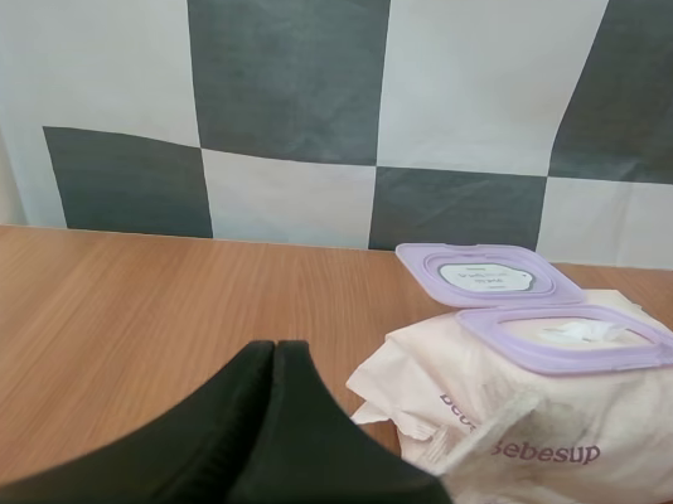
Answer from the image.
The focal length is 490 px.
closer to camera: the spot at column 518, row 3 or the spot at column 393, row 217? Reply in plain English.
The spot at column 518, row 3.
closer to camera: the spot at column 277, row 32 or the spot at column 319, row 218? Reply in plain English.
The spot at column 277, row 32.
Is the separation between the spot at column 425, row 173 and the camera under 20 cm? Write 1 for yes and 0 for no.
0
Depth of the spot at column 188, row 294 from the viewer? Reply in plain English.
The depth is 39.1 cm.
